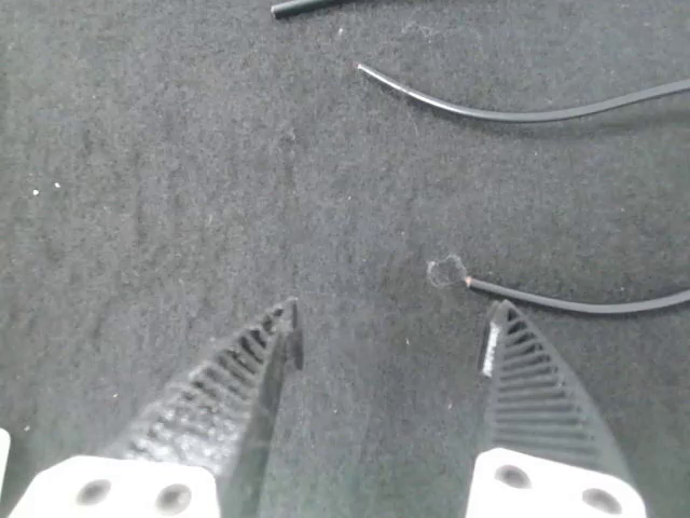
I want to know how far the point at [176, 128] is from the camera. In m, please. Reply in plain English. Roughly 0.168 metres from the viewpoint.
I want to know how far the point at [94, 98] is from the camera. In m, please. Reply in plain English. Roughly 0.173 metres from the viewpoint.
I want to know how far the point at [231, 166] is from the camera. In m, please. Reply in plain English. Roughly 0.164 metres from the viewpoint.
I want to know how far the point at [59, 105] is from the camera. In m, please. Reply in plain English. Roughly 0.174 metres from the viewpoint.
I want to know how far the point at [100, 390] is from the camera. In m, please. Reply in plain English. Roughly 0.161 metres from the viewpoint.
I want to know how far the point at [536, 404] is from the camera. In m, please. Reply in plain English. Roughly 0.094 metres from the viewpoint.
